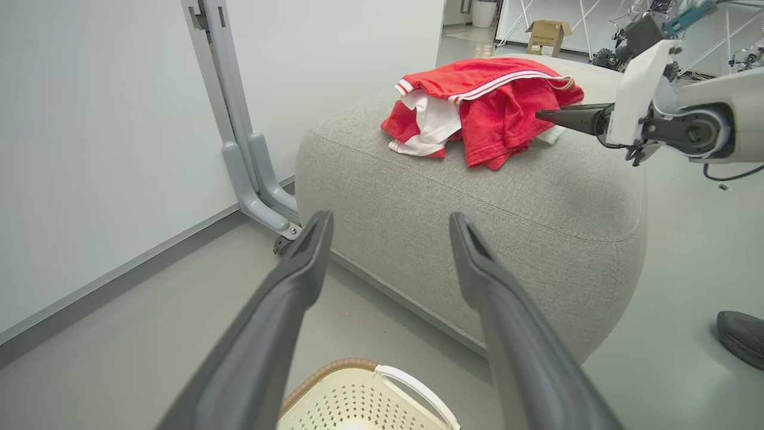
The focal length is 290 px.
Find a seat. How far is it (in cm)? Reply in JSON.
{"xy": [477, 209], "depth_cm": 36.2}
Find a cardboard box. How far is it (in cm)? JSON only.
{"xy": [546, 36], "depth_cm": 275.7}
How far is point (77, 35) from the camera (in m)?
0.393
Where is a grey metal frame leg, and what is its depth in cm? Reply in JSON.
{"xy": [250, 149], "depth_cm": 70.2}
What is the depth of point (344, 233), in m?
0.511
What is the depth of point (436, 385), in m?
0.488
